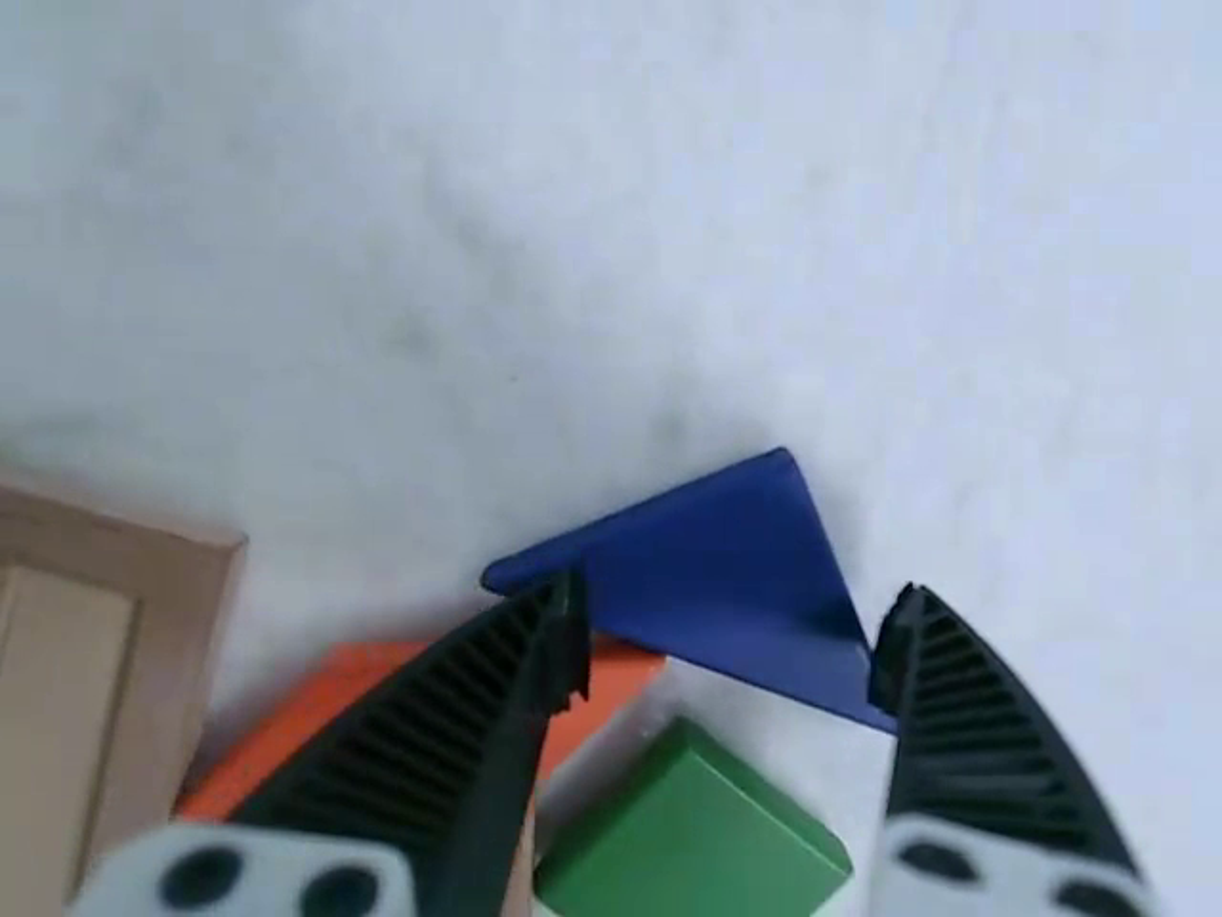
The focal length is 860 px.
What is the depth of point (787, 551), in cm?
12.3
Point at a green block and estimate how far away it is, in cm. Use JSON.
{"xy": [692, 839], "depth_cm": 14.1}
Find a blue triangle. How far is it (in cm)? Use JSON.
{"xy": [711, 570], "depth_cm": 12.4}
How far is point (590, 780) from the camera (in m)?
0.14
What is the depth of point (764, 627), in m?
0.13
